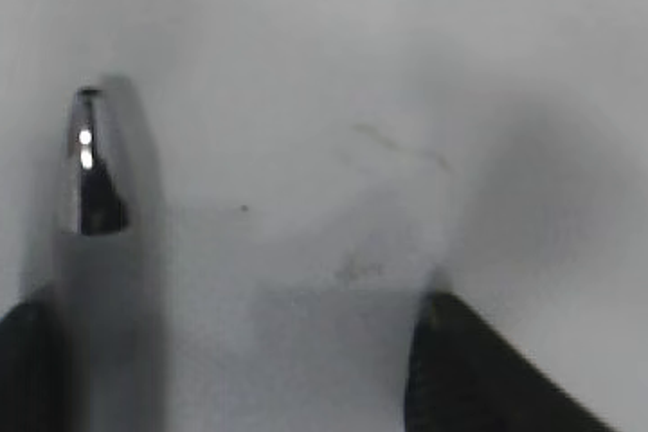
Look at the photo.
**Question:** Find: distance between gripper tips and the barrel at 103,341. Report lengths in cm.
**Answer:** approximately 1.8 cm

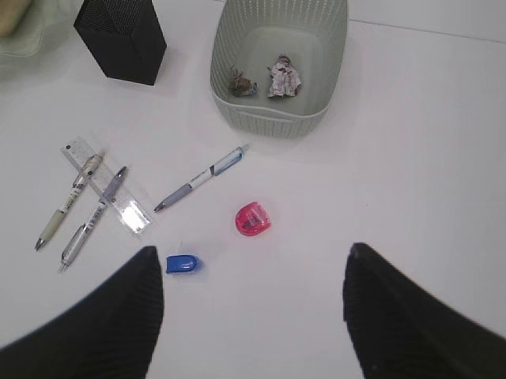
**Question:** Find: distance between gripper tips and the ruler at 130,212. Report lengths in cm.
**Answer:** approximately 40.9 cm

